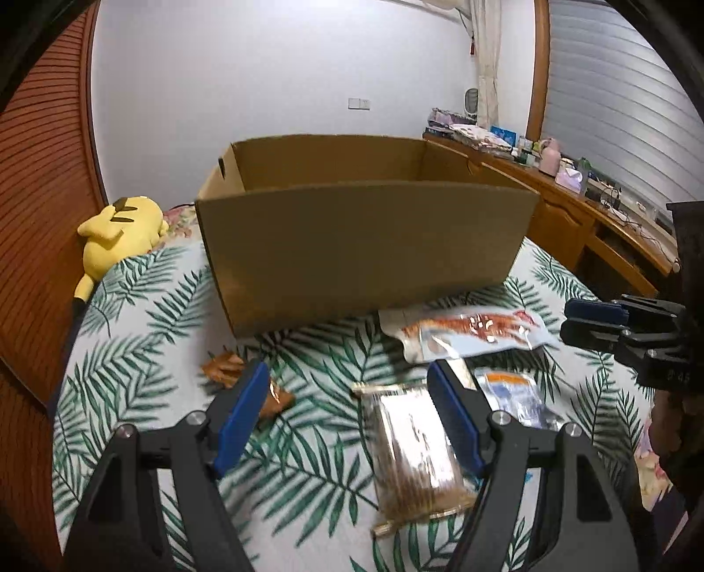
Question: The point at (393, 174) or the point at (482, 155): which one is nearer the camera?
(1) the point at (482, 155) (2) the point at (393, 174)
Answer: 2

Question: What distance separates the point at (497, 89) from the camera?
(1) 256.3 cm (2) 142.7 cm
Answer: 2

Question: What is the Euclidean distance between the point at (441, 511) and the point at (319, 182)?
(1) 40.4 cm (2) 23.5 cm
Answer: 1

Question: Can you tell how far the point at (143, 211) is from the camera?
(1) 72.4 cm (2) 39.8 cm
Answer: 1

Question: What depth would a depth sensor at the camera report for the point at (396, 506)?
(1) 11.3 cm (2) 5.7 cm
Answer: 1

